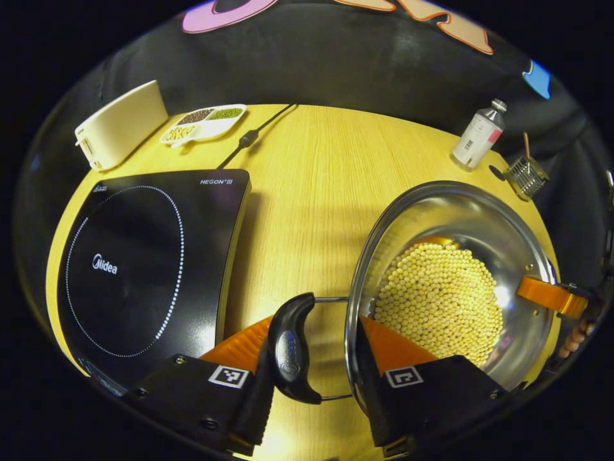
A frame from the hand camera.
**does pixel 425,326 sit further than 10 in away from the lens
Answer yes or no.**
No.

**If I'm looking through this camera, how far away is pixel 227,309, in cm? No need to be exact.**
~16 cm.

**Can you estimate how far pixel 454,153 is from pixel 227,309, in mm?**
~469 mm.

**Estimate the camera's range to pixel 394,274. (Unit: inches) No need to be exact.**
~7 in.

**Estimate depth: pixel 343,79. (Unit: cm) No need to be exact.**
~32 cm.

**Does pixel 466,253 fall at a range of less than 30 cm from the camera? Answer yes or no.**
Yes.

